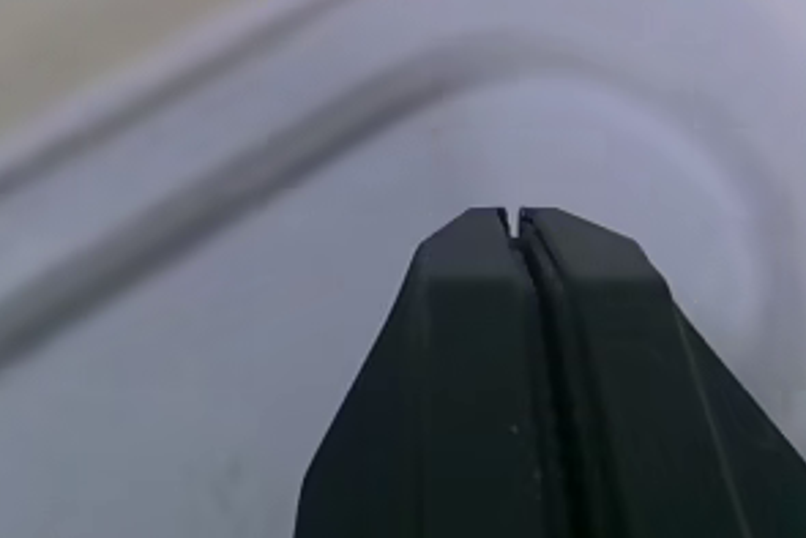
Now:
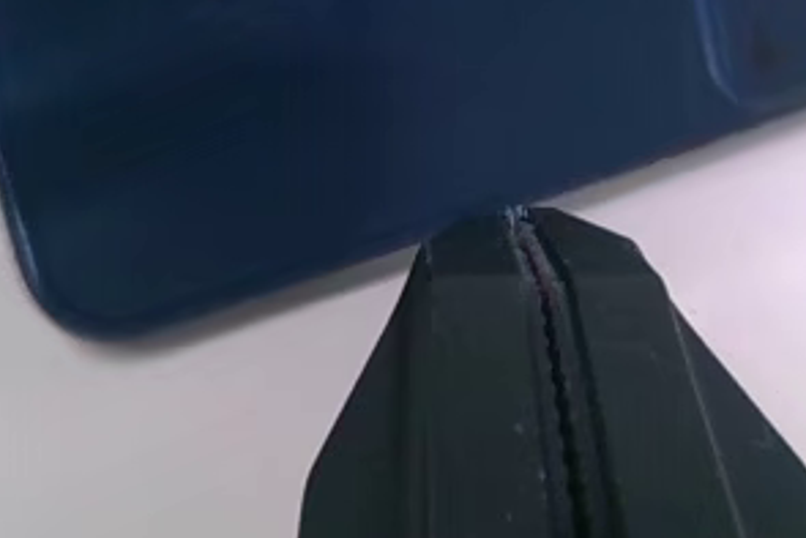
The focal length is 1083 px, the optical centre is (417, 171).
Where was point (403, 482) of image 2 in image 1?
on the gripper
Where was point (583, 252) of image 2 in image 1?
on the gripper
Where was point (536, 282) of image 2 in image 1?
on the gripper
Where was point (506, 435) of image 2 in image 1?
on the gripper
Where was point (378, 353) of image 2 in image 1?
on the gripper
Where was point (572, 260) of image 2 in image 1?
on the gripper
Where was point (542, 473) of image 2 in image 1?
on the gripper
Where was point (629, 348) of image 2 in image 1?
on the gripper
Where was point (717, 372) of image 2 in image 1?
on the gripper
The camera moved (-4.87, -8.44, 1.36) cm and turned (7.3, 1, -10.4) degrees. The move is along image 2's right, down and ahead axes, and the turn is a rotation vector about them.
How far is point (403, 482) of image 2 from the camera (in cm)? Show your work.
Match in image 1: it moves with the camera, so can't triangulate
Depth ≈ 6.4 cm
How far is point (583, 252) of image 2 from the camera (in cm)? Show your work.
Match in image 1: it moves with the camera, so can't triangulate
Depth ≈ 8.1 cm
